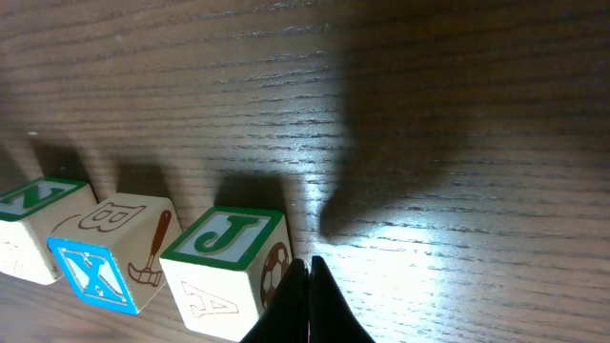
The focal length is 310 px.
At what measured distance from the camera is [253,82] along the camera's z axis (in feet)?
0.289

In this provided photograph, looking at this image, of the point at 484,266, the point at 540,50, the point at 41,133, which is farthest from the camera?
the point at 41,133

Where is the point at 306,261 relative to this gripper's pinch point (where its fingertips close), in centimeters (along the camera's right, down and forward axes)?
(0.2, -0.2, 1.7)

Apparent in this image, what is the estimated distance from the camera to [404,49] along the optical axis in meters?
0.072

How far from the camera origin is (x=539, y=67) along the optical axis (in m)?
0.066

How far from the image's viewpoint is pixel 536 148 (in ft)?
0.239

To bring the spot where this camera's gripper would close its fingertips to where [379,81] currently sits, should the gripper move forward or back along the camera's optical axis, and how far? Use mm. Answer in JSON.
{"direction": "back", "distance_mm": 17}

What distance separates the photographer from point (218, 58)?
8.8cm

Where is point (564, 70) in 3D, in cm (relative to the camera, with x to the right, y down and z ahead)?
(5.6, -2.1, 6.5)

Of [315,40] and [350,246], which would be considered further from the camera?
[350,246]

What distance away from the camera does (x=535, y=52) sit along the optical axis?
0.065m

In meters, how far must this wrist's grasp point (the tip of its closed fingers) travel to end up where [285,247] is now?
0.014

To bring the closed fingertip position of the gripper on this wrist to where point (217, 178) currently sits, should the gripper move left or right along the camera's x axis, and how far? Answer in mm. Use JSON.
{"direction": "left", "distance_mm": 29}

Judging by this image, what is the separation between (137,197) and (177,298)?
4.8cm

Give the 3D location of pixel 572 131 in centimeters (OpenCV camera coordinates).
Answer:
(6.1, -0.9, 6.9)

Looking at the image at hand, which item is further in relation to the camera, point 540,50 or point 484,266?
point 484,266

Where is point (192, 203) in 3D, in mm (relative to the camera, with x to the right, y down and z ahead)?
(-42, 13, 117)

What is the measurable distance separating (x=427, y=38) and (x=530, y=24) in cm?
2.0

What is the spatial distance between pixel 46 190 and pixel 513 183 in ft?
0.546

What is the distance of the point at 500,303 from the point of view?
94 mm

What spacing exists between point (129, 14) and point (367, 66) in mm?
72

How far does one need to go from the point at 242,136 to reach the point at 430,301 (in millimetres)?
82

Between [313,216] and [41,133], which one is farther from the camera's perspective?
[41,133]

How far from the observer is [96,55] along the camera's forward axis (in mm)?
101

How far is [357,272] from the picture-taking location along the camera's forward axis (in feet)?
0.350

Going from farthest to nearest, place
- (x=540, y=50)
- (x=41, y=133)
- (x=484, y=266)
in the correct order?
(x=41, y=133)
(x=484, y=266)
(x=540, y=50)
